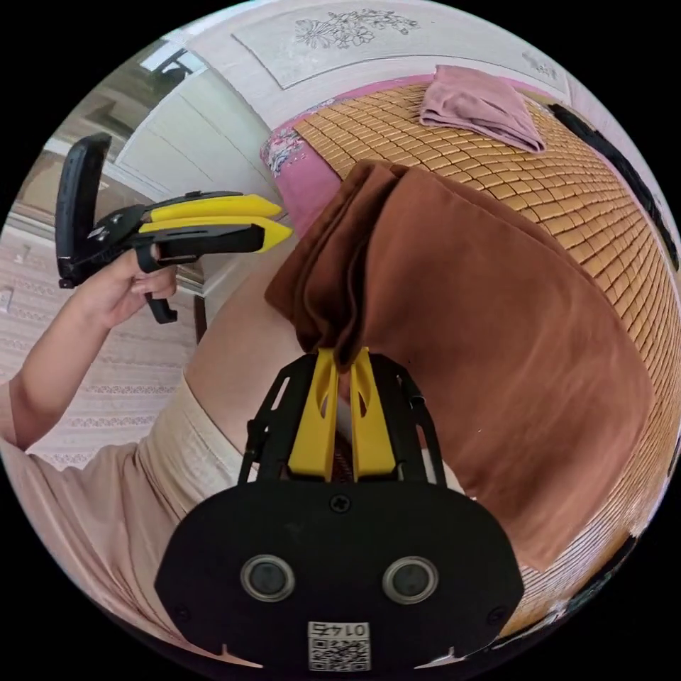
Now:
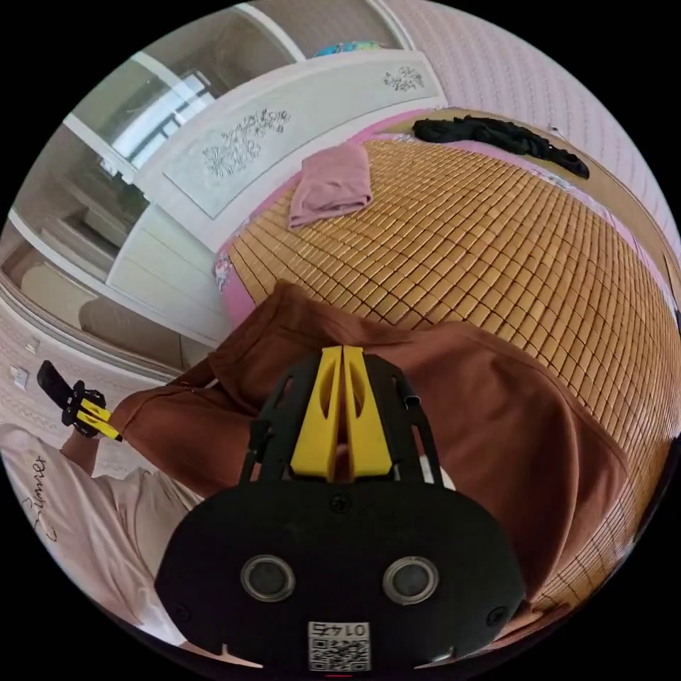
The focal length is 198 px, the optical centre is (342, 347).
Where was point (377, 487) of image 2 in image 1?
on the gripper
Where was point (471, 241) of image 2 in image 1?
out of view
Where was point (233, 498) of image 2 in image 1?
on the gripper
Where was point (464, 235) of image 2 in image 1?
out of view
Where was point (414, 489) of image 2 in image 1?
on the gripper
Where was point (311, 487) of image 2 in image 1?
on the gripper
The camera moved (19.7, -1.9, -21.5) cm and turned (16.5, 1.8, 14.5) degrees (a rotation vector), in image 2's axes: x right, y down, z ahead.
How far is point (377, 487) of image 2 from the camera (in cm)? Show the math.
Same point in image 1: it moves with the camera, so can't triangulate
Depth ≈ 4.8 cm
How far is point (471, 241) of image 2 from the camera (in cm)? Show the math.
Same point in image 1: out of view, so can't triangulate
Depth ≈ 27.6 cm
